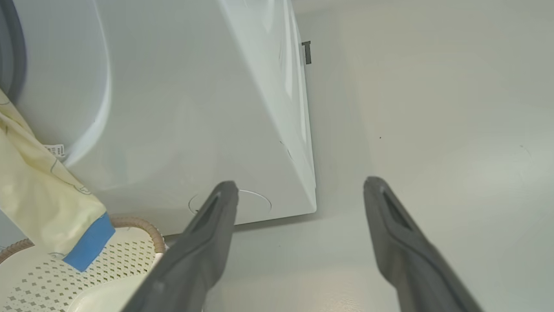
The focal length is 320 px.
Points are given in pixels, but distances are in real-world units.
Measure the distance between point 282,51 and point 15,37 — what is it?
263 millimetres

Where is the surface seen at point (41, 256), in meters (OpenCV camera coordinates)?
(-0.322, 0.137, 0.451)

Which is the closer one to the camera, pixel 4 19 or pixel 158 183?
pixel 4 19

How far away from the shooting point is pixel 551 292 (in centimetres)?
33.7

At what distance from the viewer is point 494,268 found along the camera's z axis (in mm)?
368

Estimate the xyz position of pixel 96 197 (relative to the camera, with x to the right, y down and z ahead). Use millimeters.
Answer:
(-218, 50, 398)

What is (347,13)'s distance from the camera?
72.1 cm

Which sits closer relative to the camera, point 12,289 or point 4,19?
point 4,19

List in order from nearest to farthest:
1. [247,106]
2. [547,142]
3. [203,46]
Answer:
[203,46] < [247,106] < [547,142]

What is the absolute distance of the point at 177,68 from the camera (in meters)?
0.244

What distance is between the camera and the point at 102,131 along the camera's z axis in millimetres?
300

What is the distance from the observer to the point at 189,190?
393 millimetres

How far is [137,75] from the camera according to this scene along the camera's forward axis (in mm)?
248

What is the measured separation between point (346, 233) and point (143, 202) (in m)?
0.273

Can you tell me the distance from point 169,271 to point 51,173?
0.337 metres

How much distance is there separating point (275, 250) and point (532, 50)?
22.52 inches

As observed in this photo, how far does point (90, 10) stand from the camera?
21.1 centimetres

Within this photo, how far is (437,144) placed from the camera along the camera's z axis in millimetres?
480

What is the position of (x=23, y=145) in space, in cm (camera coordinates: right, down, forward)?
(-23.7, -0.9, 30.7)

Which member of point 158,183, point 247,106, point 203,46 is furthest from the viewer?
point 158,183

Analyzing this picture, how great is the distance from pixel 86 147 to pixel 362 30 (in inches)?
22.79

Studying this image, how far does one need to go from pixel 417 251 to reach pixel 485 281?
0.388 meters
